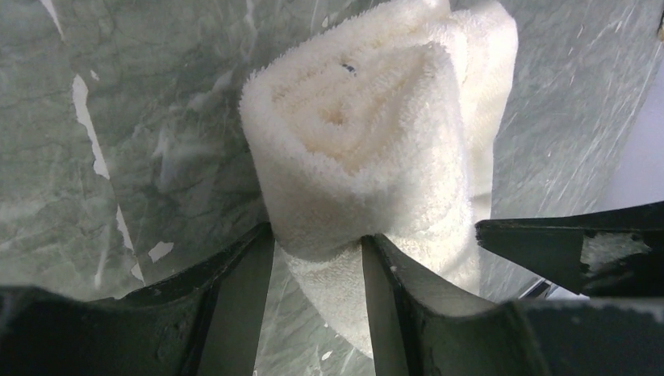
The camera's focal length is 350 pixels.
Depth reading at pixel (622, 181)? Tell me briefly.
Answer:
Looking through the camera, pixel (622, 181) is about 54.2 centimeters away.
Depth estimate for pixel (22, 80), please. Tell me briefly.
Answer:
Along the camera's viewing axis, pixel (22, 80) is 8.7 centimeters out.
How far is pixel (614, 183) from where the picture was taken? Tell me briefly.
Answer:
Pixel (614, 183) has a depth from the camera of 53.3 centimeters.
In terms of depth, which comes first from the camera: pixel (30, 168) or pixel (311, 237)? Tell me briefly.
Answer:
Of pixel (30, 168) and pixel (311, 237), nearest the camera position is pixel (30, 168).
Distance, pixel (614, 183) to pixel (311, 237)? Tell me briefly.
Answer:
The estimated distance from pixel (311, 237) to pixel (614, 183) is 60.2 centimeters.
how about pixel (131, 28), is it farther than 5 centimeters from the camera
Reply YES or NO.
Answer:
YES
